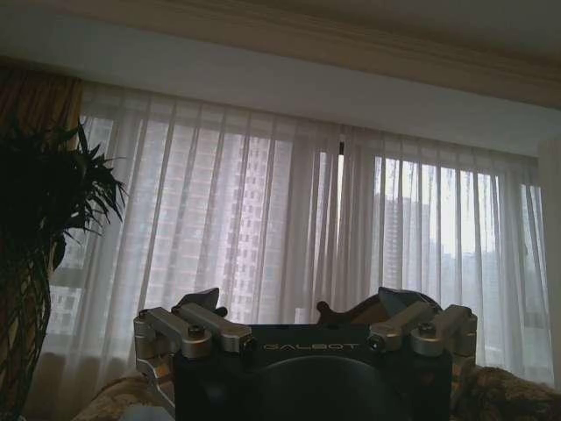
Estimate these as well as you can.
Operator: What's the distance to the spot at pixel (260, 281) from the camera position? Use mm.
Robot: The camera sees the spot at pixel (260, 281) at a depth of 2495 mm.
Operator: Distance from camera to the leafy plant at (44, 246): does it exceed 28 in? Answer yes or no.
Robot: yes
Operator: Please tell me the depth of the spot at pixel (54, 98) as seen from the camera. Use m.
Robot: From the lens, the spot at pixel (54, 98) is about 2.347 m away.
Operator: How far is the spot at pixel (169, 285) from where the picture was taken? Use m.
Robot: The z-distance from the camera to the spot at pixel (169, 285) is 2.382 m.
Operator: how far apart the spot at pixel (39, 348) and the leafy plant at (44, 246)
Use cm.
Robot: A straight line from the spot at pixel (39, 348) to the leafy plant at (44, 246) would be 48.6 cm long.
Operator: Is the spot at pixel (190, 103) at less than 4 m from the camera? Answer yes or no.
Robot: yes
